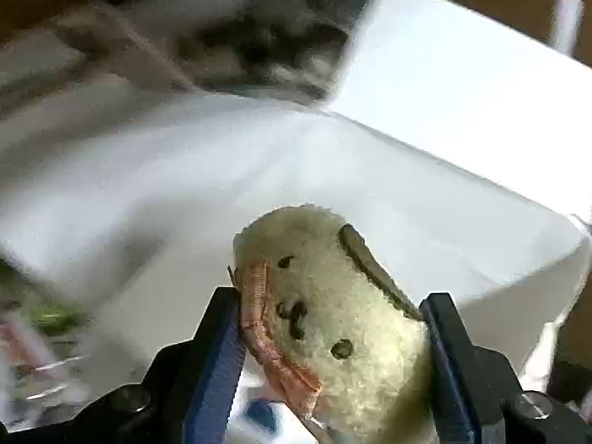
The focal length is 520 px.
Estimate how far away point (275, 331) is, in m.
0.11
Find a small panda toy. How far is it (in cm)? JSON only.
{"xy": [336, 337], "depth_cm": 10.3}
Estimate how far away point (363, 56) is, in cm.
24.3
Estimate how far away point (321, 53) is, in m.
0.45
